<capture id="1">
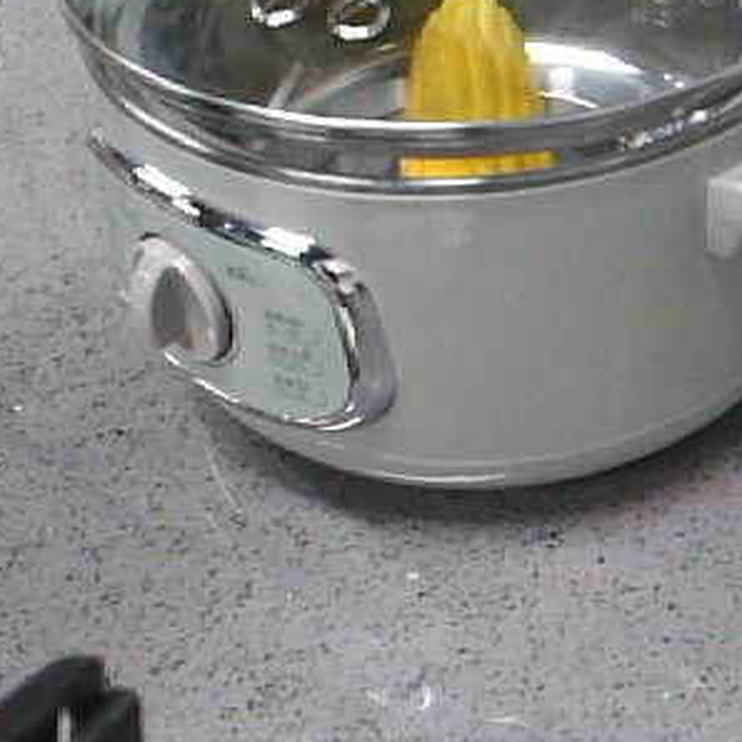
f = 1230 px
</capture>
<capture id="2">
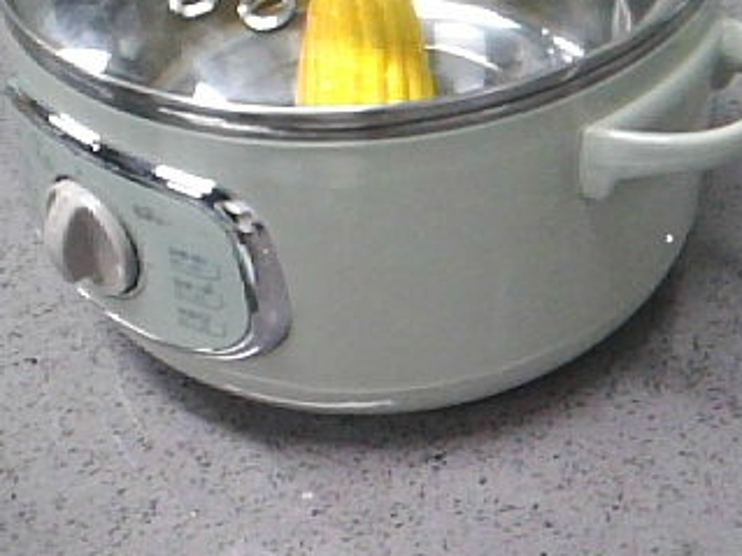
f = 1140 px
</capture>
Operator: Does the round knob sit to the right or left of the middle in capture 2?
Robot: left
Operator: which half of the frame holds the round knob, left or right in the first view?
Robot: left
